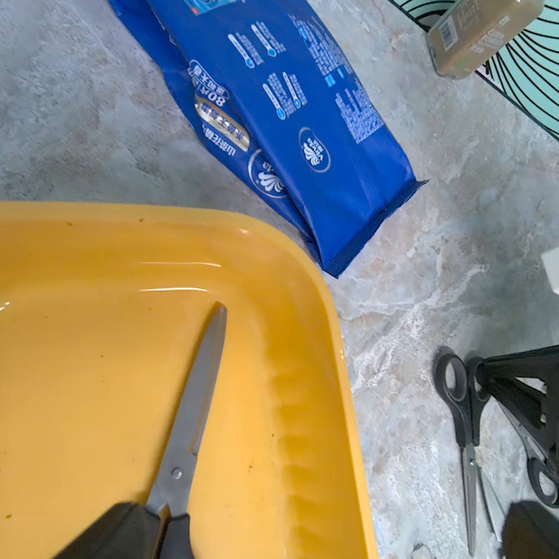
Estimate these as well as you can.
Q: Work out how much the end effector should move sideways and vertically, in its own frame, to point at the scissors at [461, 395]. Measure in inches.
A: Right 4.3 inches, down 4.2 inches
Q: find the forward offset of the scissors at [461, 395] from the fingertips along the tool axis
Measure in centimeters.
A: 17.7 centimeters
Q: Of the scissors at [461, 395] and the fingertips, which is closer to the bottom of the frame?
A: The fingertips
